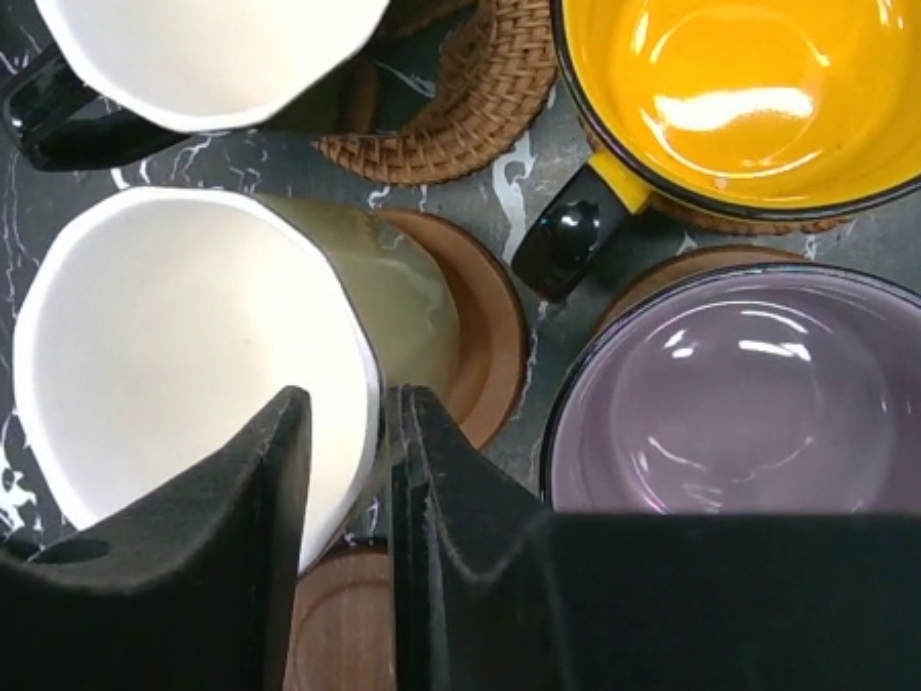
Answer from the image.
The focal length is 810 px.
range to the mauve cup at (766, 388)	22.7 cm
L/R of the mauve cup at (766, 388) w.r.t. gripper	Right
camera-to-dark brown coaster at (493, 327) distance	25.3 cm
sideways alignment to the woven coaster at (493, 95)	Right: 4.2 cm
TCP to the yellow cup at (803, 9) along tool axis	11.3 cm
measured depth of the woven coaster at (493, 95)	24.8 cm
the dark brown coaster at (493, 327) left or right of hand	Right
